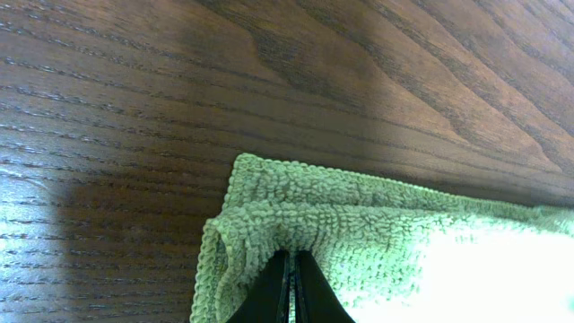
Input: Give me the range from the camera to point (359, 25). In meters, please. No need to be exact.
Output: roughly 0.10 meters
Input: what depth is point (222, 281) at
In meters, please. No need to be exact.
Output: roughly 0.08 meters
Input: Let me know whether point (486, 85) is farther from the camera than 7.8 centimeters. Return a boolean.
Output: true
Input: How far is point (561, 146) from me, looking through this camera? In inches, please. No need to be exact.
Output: roughly 7 inches
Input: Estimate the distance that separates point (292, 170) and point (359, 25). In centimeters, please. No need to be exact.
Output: roughly 5 centimeters
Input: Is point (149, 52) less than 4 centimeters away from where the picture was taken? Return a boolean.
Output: false
